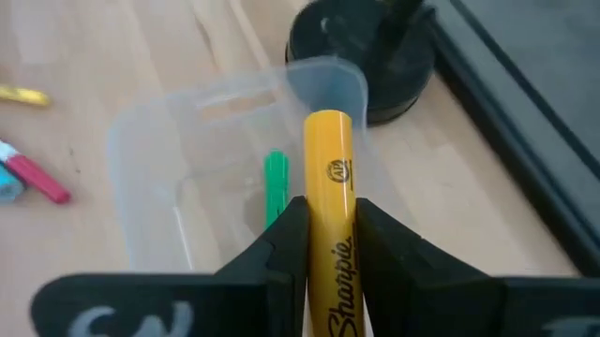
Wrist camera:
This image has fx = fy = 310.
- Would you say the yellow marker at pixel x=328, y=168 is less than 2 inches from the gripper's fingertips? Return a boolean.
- True
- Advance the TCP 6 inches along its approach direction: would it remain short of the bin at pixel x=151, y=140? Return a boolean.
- False
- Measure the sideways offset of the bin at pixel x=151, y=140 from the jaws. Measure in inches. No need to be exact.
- Left 5 inches.
